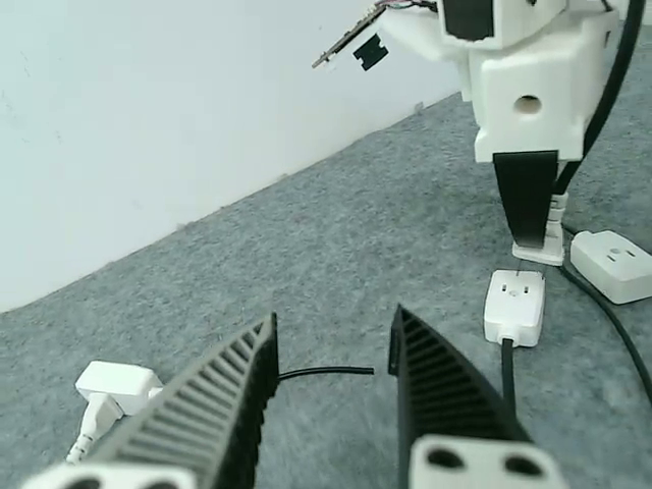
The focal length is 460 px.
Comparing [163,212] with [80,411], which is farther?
[163,212]

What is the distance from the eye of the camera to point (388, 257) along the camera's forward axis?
35.8 centimetres

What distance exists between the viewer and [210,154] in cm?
45.8

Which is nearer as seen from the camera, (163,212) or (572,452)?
(572,452)

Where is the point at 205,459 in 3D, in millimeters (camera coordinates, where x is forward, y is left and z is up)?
(76, 20, -35)

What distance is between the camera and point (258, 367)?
0.103m

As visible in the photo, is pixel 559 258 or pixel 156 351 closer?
pixel 559 258

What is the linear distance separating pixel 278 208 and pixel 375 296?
174 mm

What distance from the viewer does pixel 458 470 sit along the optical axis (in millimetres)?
72

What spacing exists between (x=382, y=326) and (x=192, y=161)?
10.37 inches

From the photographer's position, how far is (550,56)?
0.518 feet

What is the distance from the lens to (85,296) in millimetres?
415

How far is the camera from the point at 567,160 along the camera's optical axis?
18.0 cm

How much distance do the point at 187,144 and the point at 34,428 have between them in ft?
0.874

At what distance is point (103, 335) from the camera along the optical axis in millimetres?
365

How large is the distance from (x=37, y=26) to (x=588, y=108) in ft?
1.254

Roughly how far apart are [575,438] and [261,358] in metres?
0.186

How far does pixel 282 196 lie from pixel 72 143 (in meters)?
0.194

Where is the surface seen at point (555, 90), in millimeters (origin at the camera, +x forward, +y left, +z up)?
(164, -82, 55)

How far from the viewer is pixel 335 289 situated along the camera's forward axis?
0.342 metres

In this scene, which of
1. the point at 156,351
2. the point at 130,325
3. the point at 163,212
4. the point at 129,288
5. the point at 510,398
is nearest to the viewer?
the point at 510,398

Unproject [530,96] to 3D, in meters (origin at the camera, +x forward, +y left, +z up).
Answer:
(0.171, -0.076, 0.055)

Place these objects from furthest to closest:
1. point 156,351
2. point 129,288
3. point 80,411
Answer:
point 129,288, point 156,351, point 80,411
